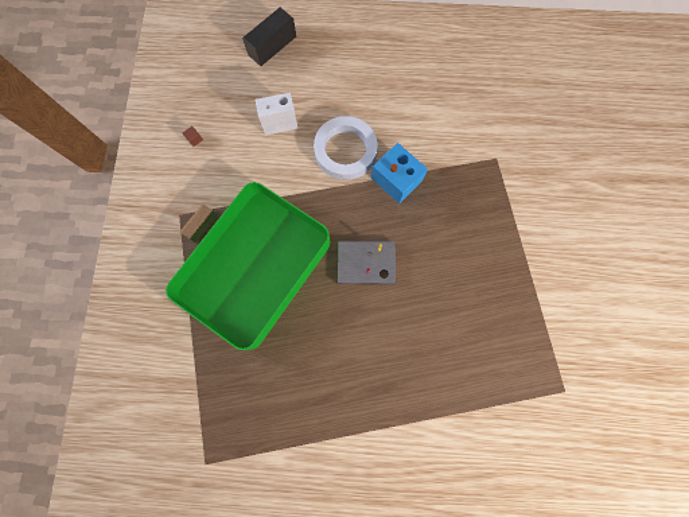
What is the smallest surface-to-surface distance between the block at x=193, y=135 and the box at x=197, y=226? 5 inches
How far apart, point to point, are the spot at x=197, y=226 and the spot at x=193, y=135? 7 inches
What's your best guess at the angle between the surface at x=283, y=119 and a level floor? 90°
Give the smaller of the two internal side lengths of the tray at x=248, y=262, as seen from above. 6 inches
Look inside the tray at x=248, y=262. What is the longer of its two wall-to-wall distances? 9 inches
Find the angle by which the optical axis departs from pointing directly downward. 12°
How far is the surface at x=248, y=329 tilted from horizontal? 0°
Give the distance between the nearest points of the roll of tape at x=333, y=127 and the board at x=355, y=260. 5 inches
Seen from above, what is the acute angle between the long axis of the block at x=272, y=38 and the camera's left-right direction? 45°
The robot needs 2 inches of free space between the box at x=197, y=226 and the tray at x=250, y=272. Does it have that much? No
